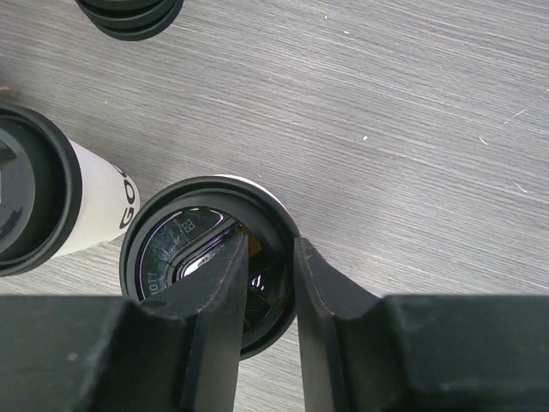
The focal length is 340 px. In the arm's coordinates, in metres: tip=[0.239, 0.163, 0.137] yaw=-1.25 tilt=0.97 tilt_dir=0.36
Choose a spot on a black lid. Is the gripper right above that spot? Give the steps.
Black lid: at (31, 192)
Where the gripper would land: (269, 246)
Error right in the image ~ -0.111 m
Error up in the image ~ 0.023 m
Image right, in the arm's axes = (cos(yaw), sin(yaw)) = (cos(-1.25), sin(-1.25)) = (0.315, -0.949)
Image up, in the arm's axes = (-sin(yaw), cos(yaw)) = (0.949, 0.315)
Move = error right * image right + error up * image up = -0.111 * (0.315, -0.949) + 0.023 * (0.949, 0.315) = (-0.013, 0.113) m
Target = tip + move = (0.239, 0.163) + (-0.013, 0.113) = (0.226, 0.276) m
Length of the move = sqrt((-0.013)**2 + 0.113**2) = 0.114 m
Lined up (within 0.02 m)? 0.114 >= 0.02, so no
